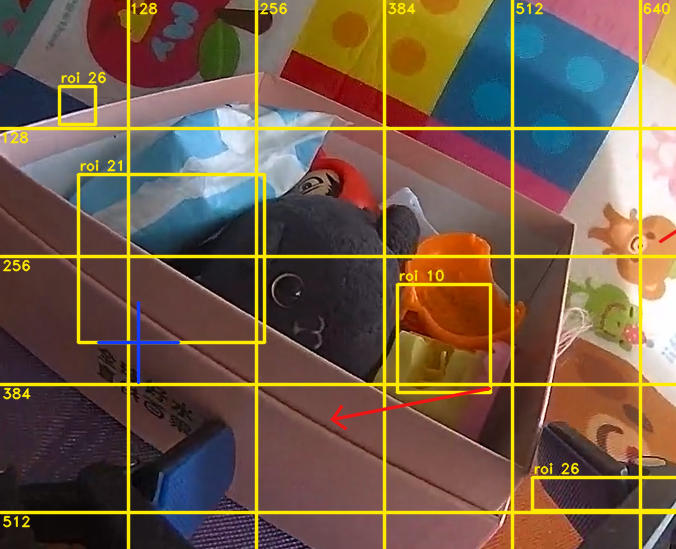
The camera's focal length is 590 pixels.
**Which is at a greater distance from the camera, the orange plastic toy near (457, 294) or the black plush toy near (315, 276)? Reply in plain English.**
Probably the orange plastic toy.

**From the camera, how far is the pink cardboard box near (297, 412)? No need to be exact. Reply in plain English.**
Close to 6 inches.

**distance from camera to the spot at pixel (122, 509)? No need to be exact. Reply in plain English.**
It's roughly 3 inches from the lens.

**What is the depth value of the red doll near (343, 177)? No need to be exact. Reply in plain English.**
It's about 10 inches away.

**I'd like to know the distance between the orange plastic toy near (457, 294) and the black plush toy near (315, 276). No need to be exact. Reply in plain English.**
Looks like 3 inches.

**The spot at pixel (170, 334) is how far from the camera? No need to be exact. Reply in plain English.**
I'd estimate 6 inches.

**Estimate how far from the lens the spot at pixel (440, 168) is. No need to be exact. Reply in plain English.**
Roughly 11 inches from the viewpoint.

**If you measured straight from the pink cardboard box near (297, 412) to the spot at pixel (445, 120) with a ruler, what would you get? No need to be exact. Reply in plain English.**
Somewhere around 10 inches.

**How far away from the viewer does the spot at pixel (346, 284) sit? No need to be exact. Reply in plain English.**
Approximately 7 inches.

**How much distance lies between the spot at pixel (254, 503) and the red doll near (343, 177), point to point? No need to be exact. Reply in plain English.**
approx 6 inches

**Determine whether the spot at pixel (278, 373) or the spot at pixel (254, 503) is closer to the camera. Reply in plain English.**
I'd say the spot at pixel (278, 373).

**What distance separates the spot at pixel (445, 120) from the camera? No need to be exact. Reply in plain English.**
14 inches.

